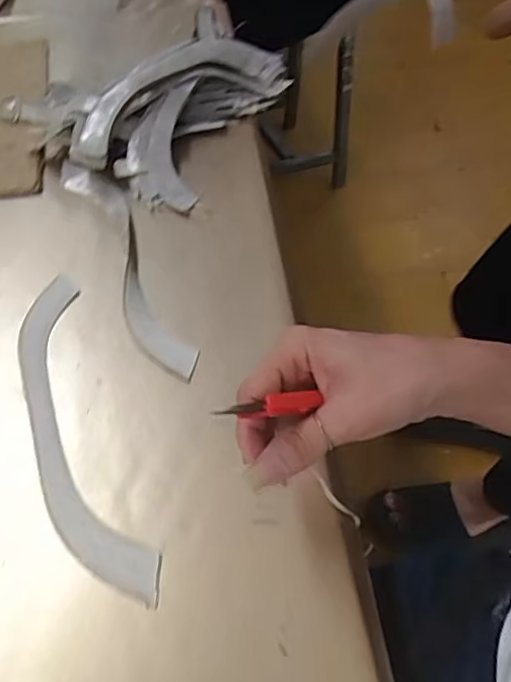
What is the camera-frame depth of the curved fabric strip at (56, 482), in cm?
42.0
